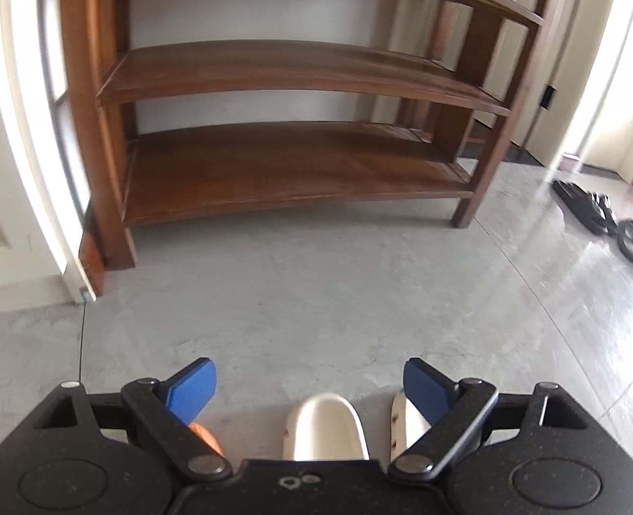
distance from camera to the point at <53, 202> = 31.1cm.
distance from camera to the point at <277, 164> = 58.2cm.
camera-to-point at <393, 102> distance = 77.6cm.
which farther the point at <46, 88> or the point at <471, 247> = The point at <471, 247>.
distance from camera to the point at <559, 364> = 49.1cm.
